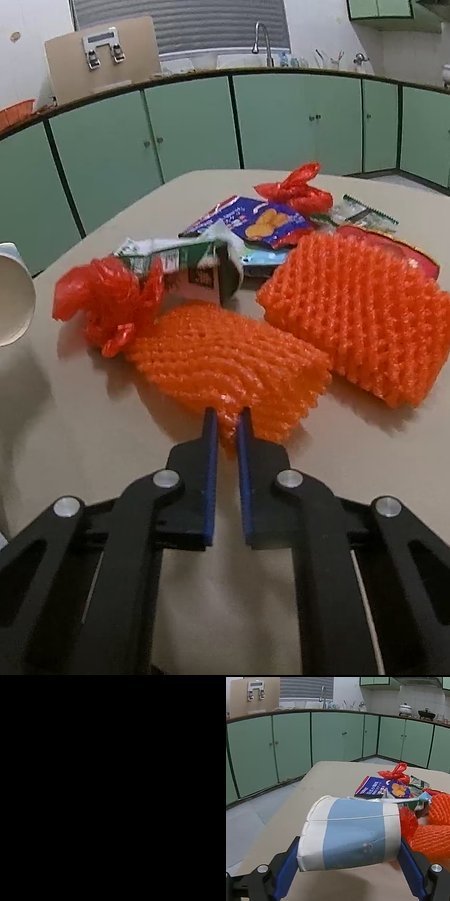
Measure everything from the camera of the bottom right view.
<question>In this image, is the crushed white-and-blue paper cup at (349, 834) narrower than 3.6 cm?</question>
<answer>Nope.</answer>
